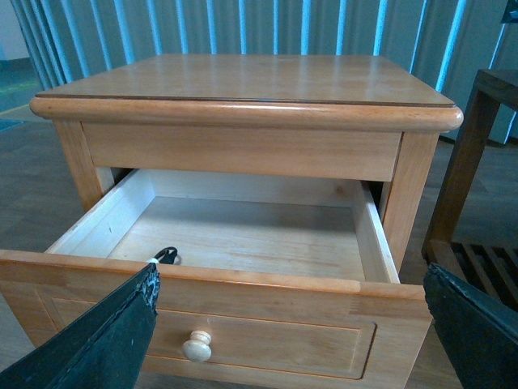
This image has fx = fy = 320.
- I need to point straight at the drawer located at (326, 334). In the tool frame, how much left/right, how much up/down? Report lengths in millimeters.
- right: 46 millimeters, then down: 156 millimeters
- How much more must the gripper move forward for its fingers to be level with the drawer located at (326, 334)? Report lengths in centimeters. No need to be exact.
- 10 centimeters
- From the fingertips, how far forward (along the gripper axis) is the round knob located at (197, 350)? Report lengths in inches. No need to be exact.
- 4 inches
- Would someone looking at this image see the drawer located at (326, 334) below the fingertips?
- yes
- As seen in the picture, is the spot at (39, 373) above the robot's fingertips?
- no
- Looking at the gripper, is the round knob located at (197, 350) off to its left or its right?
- left
